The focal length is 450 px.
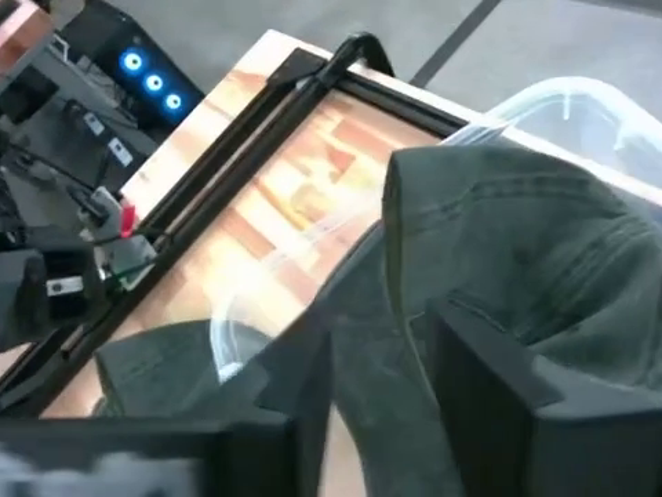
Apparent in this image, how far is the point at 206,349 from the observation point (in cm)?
41.0

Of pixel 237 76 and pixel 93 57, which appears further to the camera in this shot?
pixel 93 57

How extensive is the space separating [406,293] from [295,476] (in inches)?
7.97

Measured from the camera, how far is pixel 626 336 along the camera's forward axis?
200 mm

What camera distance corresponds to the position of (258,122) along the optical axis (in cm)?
55.1

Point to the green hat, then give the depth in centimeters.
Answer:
(555, 262), 24.2 centimeters

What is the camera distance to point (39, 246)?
297 millimetres

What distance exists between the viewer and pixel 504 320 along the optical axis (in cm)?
25.7

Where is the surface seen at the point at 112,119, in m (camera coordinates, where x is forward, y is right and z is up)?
(1.498, -0.722, 0.427)

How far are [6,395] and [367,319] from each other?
1.465ft

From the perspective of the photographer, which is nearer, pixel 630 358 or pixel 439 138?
pixel 630 358

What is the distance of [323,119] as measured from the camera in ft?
1.710

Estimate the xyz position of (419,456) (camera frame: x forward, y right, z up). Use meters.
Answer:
(0.273, 0.055, -0.128)

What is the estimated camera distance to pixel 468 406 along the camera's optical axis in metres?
0.080

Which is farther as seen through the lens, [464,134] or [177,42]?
[177,42]

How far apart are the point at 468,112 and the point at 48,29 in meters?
1.251

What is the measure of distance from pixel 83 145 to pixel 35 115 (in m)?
0.715

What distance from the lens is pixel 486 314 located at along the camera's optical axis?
10.21 inches
